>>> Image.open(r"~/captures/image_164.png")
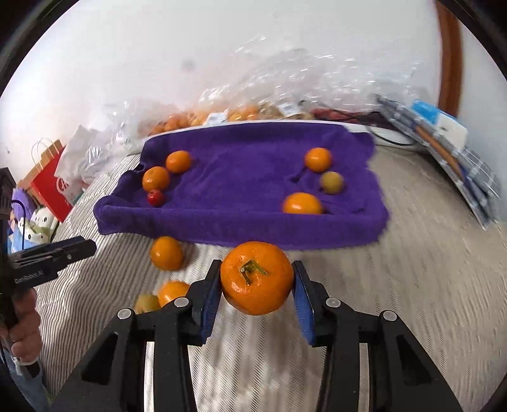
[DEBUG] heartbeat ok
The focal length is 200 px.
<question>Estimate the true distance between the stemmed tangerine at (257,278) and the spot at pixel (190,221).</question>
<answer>104 mm</answer>
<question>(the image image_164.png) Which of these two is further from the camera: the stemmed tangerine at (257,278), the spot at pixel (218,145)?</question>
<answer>The spot at pixel (218,145)</answer>
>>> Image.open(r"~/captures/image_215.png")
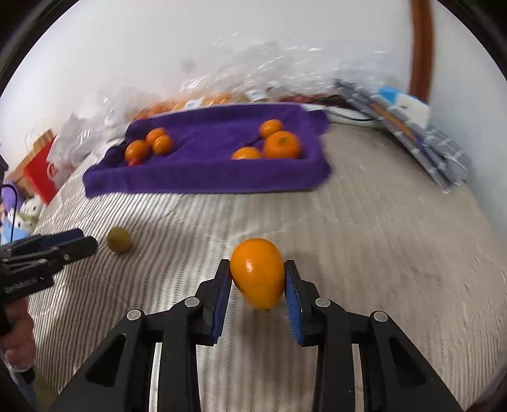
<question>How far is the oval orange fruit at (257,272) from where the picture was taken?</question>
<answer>98 mm</answer>
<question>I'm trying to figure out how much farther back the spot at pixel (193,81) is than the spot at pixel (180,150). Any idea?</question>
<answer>132 mm</answer>
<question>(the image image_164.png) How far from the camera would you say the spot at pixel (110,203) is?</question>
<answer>209 mm</answer>
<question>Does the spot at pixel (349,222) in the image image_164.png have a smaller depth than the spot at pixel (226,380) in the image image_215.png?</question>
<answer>No</answer>
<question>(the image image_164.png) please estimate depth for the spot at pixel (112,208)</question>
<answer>200 mm</answer>
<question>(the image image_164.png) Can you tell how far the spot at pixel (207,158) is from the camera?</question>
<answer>297 mm</answer>
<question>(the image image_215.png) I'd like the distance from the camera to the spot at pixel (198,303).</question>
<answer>75 mm</answer>
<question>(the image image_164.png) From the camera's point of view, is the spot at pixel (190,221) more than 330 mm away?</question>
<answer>No</answer>
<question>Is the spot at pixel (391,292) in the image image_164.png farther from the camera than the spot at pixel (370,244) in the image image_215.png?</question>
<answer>No</answer>
